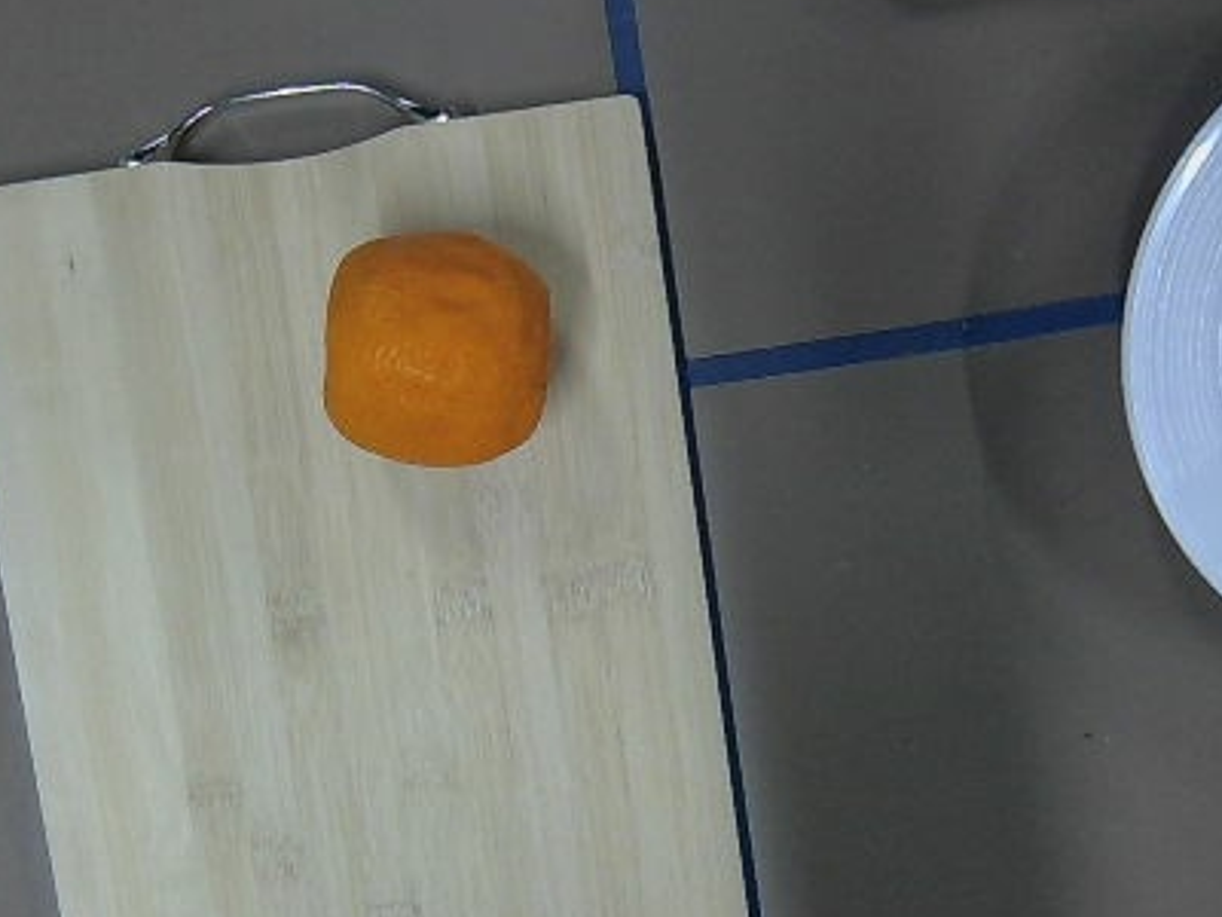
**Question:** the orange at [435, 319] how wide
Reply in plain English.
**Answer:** The estimated width of the orange at [435, 319] is 65 mm.

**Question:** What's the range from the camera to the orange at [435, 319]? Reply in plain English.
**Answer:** The estimated depth of the orange at [435, 319] from the camera is 408 mm.

